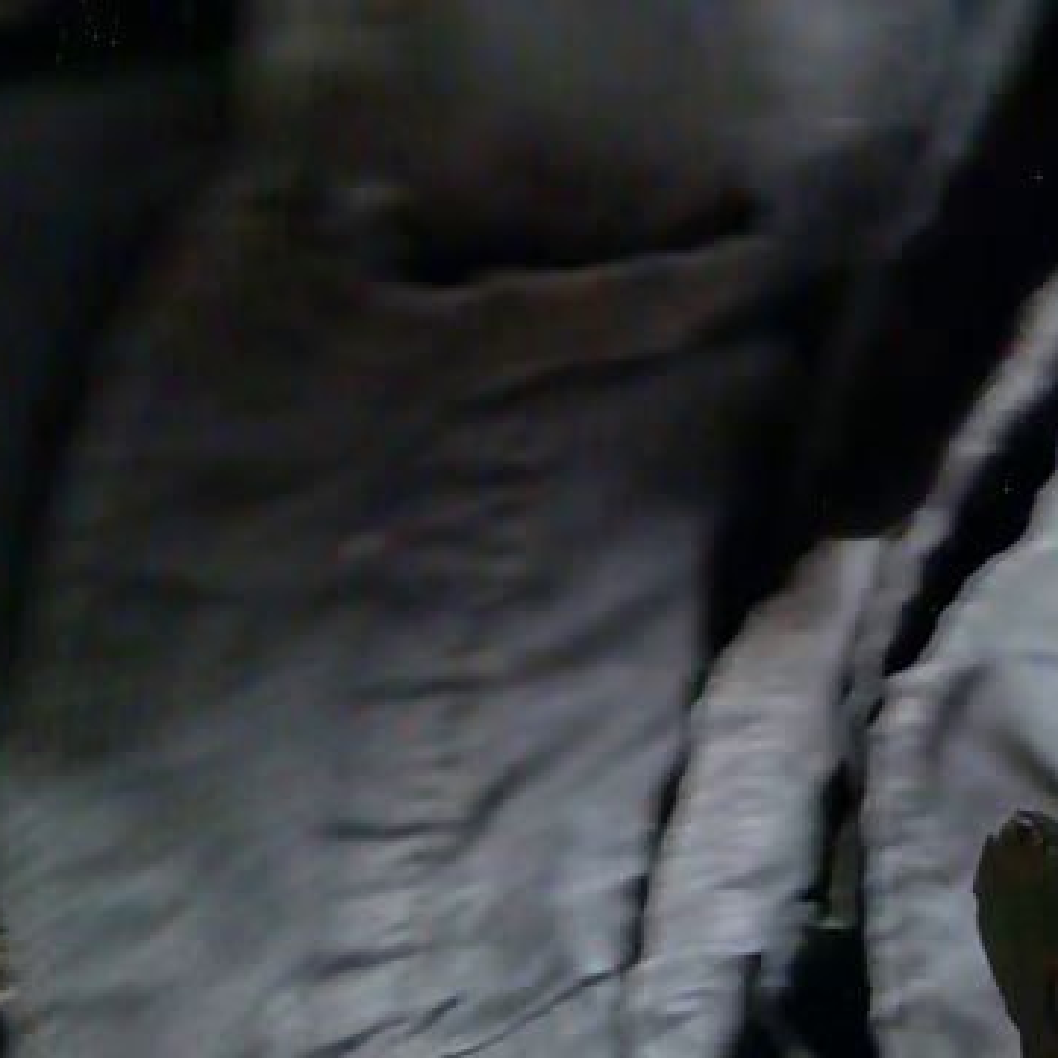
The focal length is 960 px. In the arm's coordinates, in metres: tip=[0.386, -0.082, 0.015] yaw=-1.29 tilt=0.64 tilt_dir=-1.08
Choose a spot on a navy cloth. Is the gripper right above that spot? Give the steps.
Navy cloth: at (465, 530)
Where the gripper would land: (434, 784)
Offset right in the image ~ 0.006 m
Offset up in the image ~ 0.028 m
Image right, in the arm's axes = (cos(yaw), sin(yaw)) = (cos(-1.29), sin(-1.29)) = (0.277, -0.961)
Image up, in the arm's axes = (-sin(yaw), cos(yaw)) = (0.961, 0.277)
Move = offset right * image right + offset up * image up = 0.006 * (0.277, -0.961) + 0.028 * (0.961, 0.277) = (0.029, 0.002) m
Goal = tip + move = (0.386, -0.082) + (0.029, 0.002) = (0.415, -0.080) m
Distance to move = sqrt(0.029**2 + 0.002**2) = 0.029 m
Lined up (within 0.02 m)? 0.029 >= 0.02, so no
